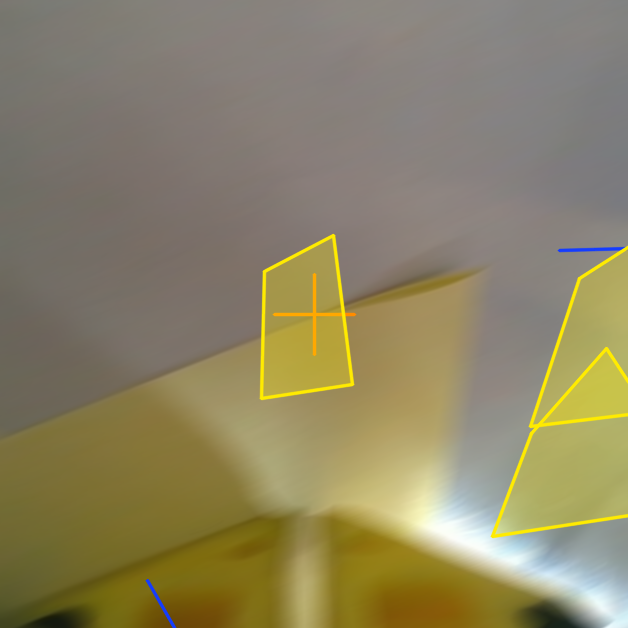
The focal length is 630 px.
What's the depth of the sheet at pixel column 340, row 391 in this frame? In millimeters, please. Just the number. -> 91
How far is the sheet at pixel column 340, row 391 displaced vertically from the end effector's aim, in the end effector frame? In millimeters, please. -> up 22
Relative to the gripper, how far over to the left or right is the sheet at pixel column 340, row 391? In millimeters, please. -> right 5
